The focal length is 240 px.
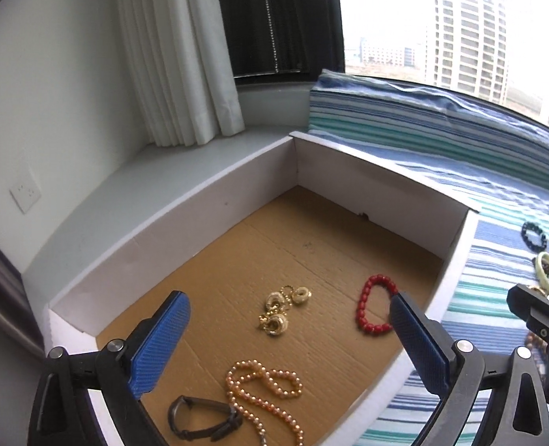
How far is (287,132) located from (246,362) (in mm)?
563

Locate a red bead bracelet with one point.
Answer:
(368, 310)

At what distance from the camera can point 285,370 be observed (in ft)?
0.700

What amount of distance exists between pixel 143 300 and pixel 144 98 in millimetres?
638

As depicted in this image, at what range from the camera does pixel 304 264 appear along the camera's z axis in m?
0.308

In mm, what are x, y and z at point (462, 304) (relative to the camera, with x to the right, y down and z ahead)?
(229, 101, 222)

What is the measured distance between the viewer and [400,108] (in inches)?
18.16

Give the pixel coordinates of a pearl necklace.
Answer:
[267, 409]

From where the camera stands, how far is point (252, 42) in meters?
0.624

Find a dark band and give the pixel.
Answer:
[199, 418]

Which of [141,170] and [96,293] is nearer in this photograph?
[96,293]

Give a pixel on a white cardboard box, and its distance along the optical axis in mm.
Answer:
(368,183), 313 mm

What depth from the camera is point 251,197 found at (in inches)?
14.80

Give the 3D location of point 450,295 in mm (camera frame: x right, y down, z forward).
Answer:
(136, 56, 148)

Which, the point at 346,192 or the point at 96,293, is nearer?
the point at 96,293

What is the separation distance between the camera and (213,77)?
546mm

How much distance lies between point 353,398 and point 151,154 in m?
0.797

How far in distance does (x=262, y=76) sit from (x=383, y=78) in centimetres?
36.6

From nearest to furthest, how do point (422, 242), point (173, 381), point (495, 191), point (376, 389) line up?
point (376, 389) < point (173, 381) < point (422, 242) < point (495, 191)

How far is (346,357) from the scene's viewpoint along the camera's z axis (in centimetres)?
21.3

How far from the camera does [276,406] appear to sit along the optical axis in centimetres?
18.6
